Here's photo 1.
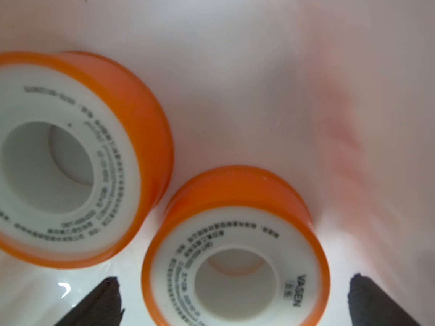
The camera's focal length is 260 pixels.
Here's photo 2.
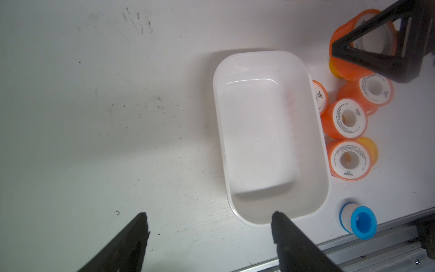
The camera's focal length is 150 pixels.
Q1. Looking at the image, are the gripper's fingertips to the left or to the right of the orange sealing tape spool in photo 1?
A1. right

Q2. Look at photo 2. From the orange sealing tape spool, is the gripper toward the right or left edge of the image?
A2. left

